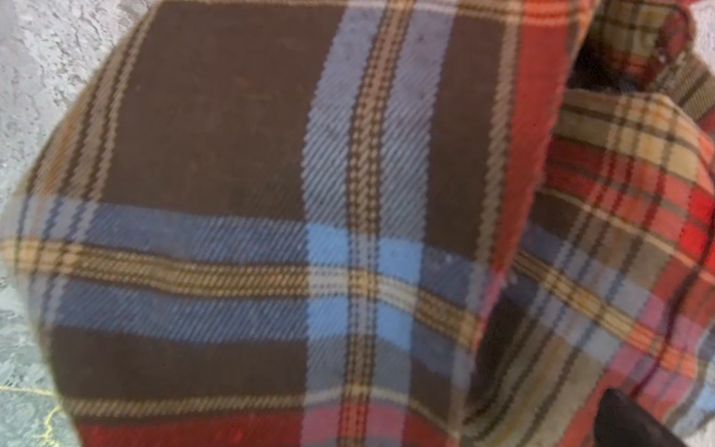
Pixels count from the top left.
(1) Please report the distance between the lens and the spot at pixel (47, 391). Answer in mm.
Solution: 173 mm
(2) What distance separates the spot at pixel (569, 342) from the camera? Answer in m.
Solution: 0.114 m
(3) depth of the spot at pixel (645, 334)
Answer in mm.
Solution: 112 mm
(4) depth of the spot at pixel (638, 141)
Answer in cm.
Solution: 11.4 cm
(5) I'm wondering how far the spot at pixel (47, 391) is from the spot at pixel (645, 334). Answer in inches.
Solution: 7.8 in
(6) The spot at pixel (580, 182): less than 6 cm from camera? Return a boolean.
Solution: false
